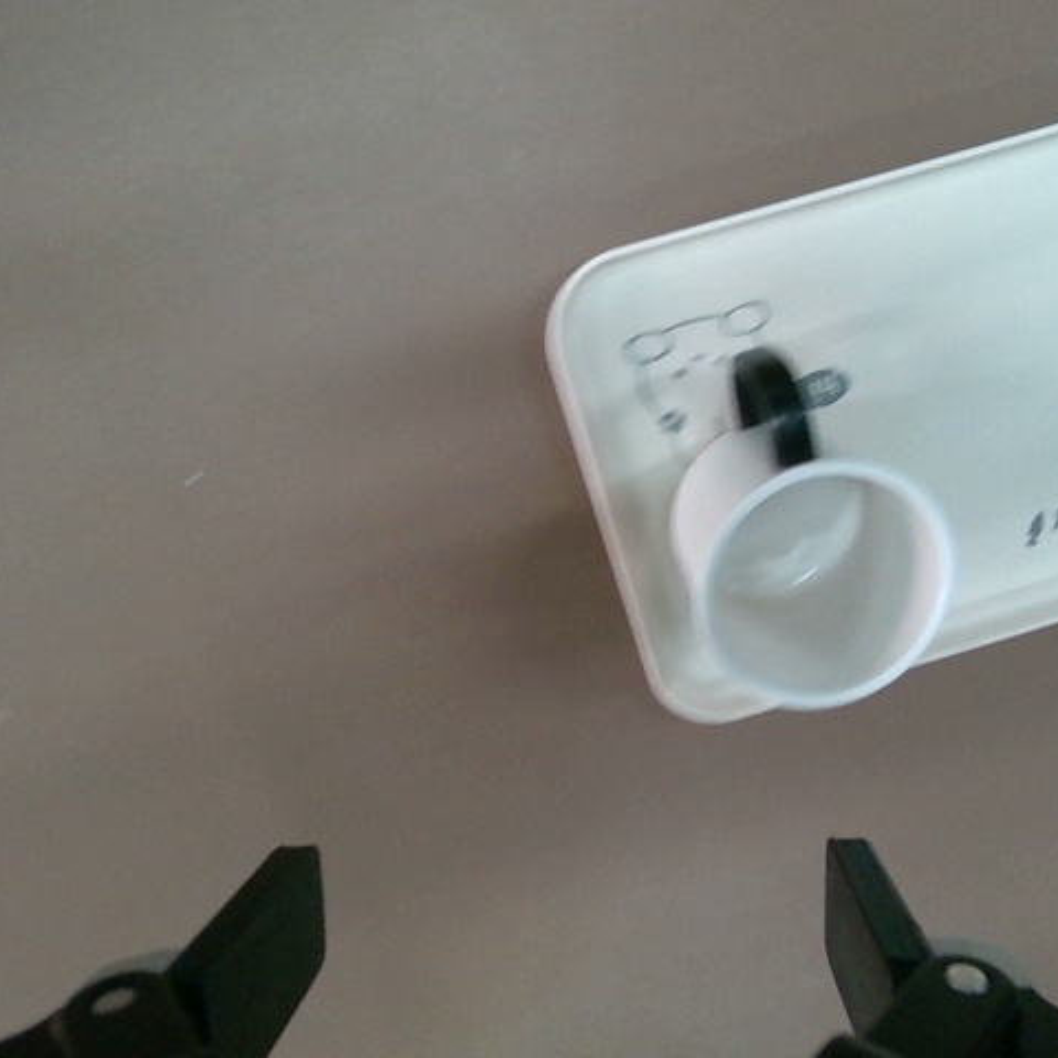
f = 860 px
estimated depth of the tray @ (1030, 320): 36.5 centimeters
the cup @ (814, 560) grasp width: 11.6 centimeters
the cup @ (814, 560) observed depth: 39.3 centimeters
